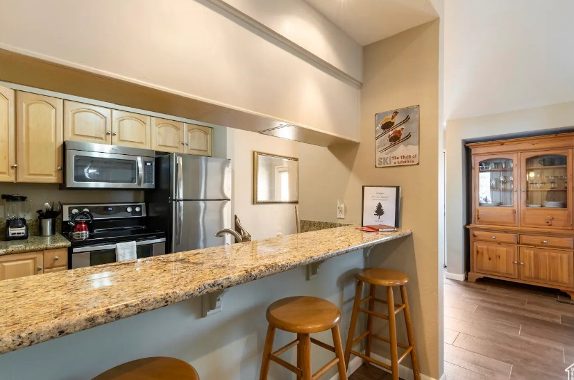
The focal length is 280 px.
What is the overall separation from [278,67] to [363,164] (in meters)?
1.10

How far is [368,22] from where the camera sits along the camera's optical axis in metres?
0.53

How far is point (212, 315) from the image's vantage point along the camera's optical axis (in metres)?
1.18

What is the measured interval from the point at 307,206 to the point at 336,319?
1315 mm

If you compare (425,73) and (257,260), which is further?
(425,73)

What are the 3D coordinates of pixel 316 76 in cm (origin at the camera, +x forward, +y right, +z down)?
(143, 15, -58)

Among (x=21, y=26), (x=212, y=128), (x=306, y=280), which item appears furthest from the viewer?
(x=212, y=128)

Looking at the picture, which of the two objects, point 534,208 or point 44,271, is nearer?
point 44,271

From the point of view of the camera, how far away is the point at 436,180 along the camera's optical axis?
1746 mm

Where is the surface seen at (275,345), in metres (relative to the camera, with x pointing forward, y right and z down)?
(1.45, -0.06, 0.80)

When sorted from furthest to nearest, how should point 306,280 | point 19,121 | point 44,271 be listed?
point 44,271 → point 306,280 → point 19,121

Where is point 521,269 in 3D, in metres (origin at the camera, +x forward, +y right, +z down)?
(3.54, 2.94, 0.99)

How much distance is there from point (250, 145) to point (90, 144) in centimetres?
189

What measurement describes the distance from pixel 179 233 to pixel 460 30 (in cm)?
269

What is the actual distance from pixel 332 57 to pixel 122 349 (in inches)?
48.5

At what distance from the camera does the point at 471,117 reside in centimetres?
383

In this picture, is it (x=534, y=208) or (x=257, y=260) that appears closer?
(x=257, y=260)

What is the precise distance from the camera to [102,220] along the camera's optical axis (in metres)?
2.76

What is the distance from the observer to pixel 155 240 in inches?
104

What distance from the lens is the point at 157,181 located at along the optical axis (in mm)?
2965

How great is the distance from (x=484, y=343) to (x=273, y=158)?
3.10 metres

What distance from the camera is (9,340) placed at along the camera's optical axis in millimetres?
526

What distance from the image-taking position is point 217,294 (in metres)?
1.12
